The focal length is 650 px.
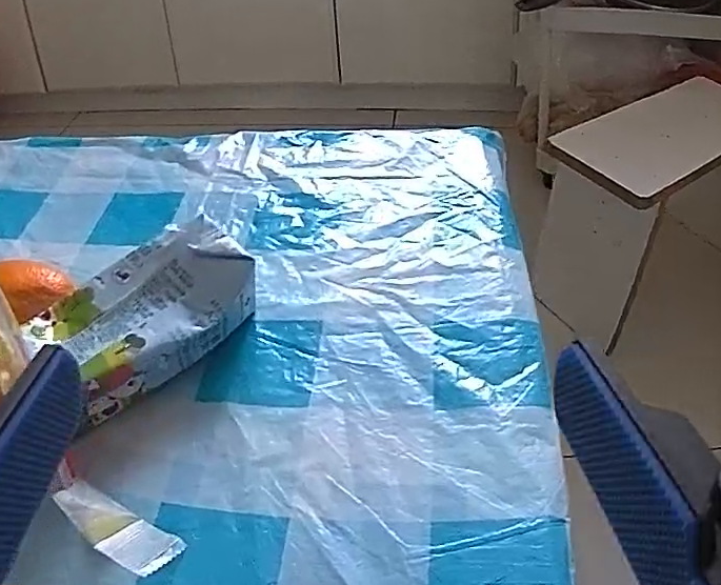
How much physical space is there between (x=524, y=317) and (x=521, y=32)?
1010mm

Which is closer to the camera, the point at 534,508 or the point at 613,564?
the point at 534,508

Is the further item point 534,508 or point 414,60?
point 414,60

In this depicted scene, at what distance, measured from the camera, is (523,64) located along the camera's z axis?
1153 mm

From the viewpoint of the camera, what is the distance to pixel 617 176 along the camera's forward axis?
2.325ft

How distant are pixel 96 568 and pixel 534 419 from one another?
0.195 meters

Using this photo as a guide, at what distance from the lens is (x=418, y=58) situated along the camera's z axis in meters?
1.260

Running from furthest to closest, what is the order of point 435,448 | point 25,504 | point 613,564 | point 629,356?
point 629,356 > point 613,564 > point 435,448 > point 25,504

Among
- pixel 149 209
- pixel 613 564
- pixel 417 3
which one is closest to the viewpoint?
pixel 149 209

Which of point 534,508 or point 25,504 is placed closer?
point 25,504

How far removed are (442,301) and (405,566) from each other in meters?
0.149

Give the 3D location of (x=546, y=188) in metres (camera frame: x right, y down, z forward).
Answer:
(0.340, -0.180, 1.134)

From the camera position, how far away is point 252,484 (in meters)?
0.265

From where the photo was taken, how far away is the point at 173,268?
30.8 centimetres

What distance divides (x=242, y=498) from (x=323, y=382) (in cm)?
7.0

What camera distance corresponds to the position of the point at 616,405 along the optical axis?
96 mm

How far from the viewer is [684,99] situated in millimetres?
836

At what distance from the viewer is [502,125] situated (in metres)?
1.288

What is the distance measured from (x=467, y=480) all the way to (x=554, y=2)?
844mm

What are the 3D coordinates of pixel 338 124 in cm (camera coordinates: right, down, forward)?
(-4.5, -35.0, 132.5)

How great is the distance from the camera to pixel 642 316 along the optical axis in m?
0.887

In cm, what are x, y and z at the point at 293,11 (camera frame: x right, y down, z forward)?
(-13.4, -56.6, 121.7)

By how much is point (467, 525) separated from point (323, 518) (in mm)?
57
